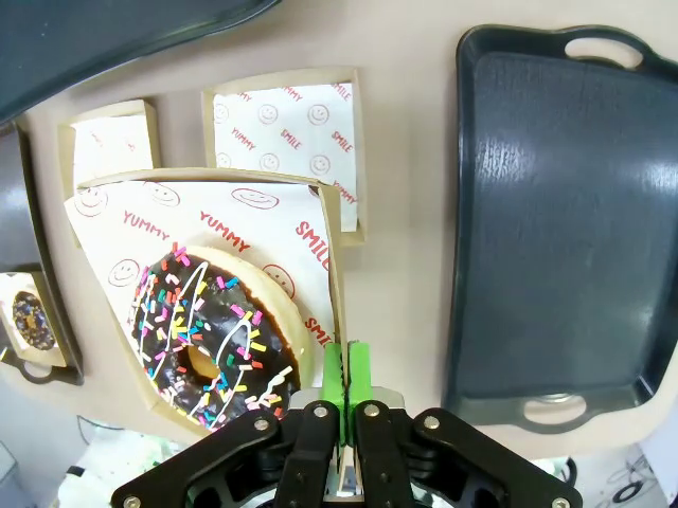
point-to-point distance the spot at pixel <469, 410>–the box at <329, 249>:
332 millimetres
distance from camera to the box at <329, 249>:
141 millimetres
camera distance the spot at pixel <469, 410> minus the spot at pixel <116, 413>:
-114 millimetres
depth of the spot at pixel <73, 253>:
401 millimetres
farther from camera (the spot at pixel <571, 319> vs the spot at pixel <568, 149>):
The spot at pixel <571, 319>
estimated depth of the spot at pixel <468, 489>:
82 millimetres
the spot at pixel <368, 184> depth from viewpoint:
330 millimetres
